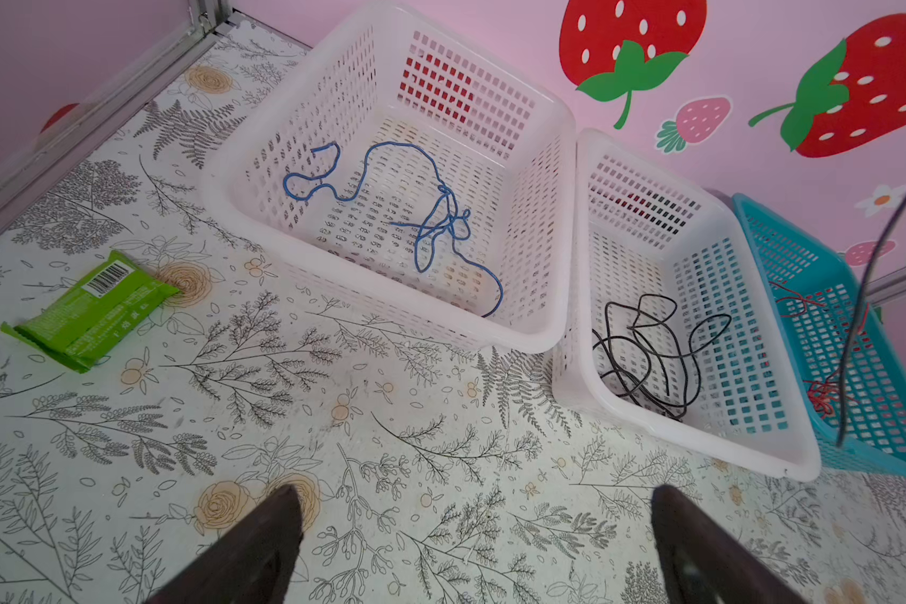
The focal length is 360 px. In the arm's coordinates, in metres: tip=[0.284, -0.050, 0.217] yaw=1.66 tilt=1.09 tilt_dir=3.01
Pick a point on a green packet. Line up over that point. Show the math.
Green packet: at (92, 310)
Going straight down, the gripper lands at: (362, 538)
Error right in the picture ≈ -0.200 m
Error up in the picture ≈ 0.122 m
Picture right, in the arm's axes = (cos(yaw), sin(yaw)) = (cos(1.66), sin(1.66)) = (-0.089, 0.996)
Picture up, in the arm's axes = (-sin(yaw), cos(yaw)) = (-0.996, -0.089)
Move = error right × picture right + error up × picture up = -0.200 × (-0.089, 0.996) + 0.122 × (-0.996, -0.089) = (-0.104, -0.210) m
Goal = tip + move = (0.284, -0.050) + (-0.104, -0.210) = (0.180, -0.260) m
Length of the move = √((-0.104)² + (-0.210)²) = 0.234 m
Lined up to begin with (within 0.02 m)? 0.234 ≥ 0.02, so no
